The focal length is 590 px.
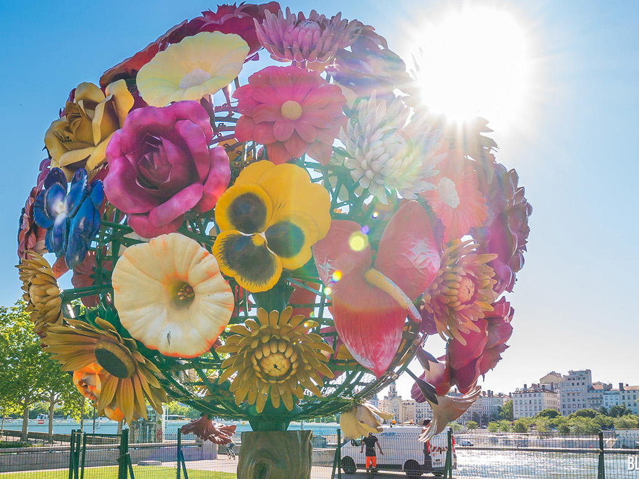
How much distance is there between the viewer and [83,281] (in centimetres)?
269

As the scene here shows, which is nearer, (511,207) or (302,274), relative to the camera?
(302,274)

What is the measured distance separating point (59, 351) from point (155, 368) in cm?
36

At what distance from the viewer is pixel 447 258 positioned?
2172 millimetres

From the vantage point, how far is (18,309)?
29.8 m

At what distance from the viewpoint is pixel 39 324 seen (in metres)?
2.34

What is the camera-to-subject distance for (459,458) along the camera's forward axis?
42513mm

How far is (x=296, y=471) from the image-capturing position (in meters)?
2.36

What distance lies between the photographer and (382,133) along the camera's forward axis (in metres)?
2.00

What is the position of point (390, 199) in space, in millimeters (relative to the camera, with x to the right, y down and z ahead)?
(258, -146, 2192)

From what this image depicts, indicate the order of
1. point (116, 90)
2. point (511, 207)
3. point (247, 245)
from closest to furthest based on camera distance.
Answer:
point (247, 245) → point (116, 90) → point (511, 207)

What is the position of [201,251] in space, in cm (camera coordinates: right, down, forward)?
(-38, 4, 186)

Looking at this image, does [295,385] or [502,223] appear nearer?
[295,385]

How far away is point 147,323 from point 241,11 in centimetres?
144

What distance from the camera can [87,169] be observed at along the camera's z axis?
7.47 ft

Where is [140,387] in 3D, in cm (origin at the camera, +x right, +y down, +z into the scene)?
(-64, 53, 207)

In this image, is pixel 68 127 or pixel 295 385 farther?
pixel 68 127

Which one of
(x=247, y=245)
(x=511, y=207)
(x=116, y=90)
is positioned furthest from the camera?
(x=511, y=207)

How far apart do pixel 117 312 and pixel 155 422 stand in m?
19.5

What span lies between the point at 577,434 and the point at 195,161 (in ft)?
262

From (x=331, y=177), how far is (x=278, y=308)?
0.53 m

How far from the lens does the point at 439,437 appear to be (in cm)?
2135

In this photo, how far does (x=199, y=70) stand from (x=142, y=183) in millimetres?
576
